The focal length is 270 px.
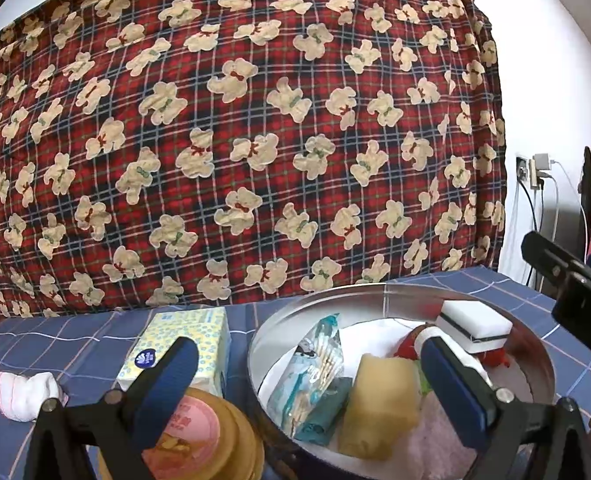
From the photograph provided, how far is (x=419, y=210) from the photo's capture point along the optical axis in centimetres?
48.0

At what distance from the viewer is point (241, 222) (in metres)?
0.411

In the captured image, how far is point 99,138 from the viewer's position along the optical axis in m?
0.313

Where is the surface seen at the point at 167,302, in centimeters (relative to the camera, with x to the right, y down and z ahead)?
(-22.1, 10.2, 41.2)

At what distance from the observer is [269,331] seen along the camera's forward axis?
23.4 cm

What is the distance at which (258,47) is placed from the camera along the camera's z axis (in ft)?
1.120

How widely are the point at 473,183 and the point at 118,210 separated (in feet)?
2.316

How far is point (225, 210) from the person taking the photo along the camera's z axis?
0.401 meters

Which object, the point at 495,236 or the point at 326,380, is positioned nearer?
the point at 326,380

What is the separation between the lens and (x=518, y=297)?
1.173 feet

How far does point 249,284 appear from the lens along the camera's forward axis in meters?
0.447

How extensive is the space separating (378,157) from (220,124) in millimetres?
276

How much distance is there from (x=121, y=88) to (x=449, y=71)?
0.626 metres

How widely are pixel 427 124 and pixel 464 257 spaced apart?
12.57 inches

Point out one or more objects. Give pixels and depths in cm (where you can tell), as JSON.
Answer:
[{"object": "blue checked tablecloth", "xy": [31, 345]}, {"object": "pink fluffy cloth", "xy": [430, 444], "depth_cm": 9.8}, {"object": "gold-lidded round jar", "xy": [211, 444], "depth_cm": 11.5}, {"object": "pale yellow sponge roll", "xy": [380, 404], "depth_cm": 13.3}]

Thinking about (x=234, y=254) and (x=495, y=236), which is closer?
(x=234, y=254)

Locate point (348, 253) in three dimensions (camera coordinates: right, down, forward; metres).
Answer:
(0.095, 0.023, 0.477)

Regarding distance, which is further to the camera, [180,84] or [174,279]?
[174,279]
